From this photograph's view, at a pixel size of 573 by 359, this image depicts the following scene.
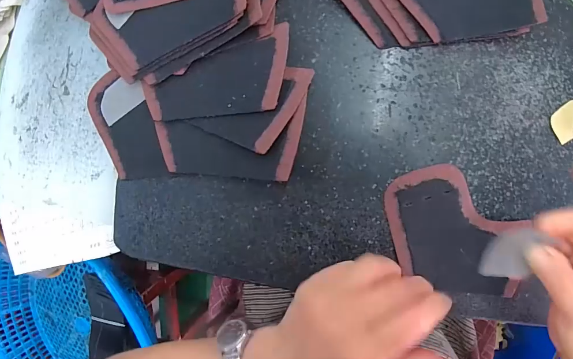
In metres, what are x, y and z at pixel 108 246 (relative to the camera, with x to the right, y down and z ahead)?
(-0.170, 0.055, 0.301)

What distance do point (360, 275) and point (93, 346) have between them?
58.1cm

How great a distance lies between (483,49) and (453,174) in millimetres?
103

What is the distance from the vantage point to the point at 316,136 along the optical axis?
0.834 ft

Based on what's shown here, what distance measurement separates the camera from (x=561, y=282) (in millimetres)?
144

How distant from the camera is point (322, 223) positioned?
0.850 ft

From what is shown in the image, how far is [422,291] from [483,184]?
11.3 centimetres

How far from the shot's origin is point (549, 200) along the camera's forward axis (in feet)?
0.77

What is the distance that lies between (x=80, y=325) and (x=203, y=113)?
624 mm

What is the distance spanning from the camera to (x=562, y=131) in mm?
226

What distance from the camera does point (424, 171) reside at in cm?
24.4

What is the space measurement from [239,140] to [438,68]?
0.15m

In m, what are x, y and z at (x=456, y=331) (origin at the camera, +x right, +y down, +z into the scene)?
(0.192, 0.173, 0.347)

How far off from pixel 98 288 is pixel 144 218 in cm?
37.0

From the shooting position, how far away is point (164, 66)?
24.6 cm

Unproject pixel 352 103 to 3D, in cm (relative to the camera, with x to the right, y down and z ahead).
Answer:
(4.6, -5.6, 25.0)

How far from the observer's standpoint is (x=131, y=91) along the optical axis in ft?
0.83

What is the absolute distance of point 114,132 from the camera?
26.2 centimetres
